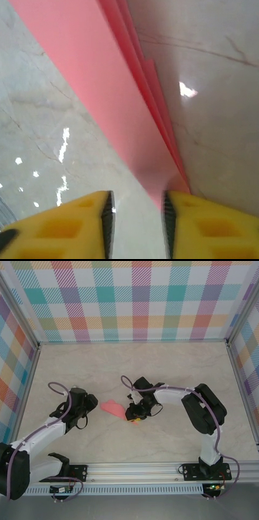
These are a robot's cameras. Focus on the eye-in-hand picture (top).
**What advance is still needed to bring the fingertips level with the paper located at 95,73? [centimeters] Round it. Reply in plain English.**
Along the gripper's pointing direction, the paper located at 95,73 lies ahead of the fingertips by 1 centimeter.

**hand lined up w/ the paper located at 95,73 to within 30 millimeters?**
no

